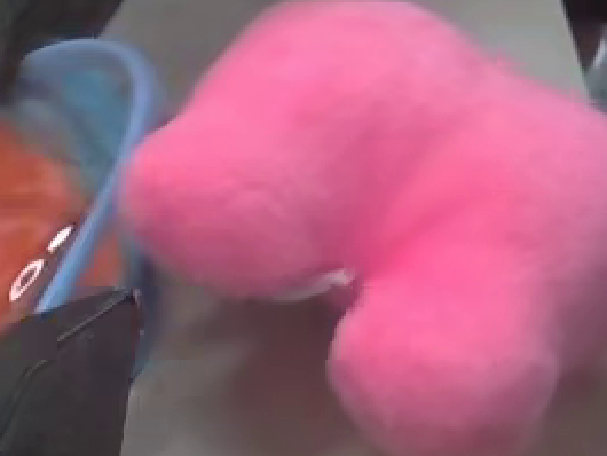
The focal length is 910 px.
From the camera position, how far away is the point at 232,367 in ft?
0.587

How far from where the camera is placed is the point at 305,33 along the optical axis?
16.1 centimetres

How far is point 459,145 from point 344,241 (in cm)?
2.6

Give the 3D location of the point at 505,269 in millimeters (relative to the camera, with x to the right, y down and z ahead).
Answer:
(32, 7, 143)

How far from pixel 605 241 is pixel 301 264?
1.99 inches

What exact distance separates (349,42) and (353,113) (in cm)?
1.5

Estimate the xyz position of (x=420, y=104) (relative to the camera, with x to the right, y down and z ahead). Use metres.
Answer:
(0.020, -0.021, 0.155)

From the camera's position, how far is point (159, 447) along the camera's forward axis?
165mm

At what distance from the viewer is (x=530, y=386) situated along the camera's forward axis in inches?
5.39

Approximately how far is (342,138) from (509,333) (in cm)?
4.2

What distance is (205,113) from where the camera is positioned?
0.155 metres

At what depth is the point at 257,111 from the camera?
151 mm

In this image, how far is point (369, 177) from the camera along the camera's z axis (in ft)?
0.499

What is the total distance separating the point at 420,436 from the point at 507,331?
0.84 inches

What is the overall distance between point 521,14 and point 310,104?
0.178m

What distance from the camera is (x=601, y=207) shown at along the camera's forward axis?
0.147 m

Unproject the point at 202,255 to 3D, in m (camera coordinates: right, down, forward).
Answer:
(-0.016, 0.005, 0.149)

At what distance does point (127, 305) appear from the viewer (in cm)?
9.7
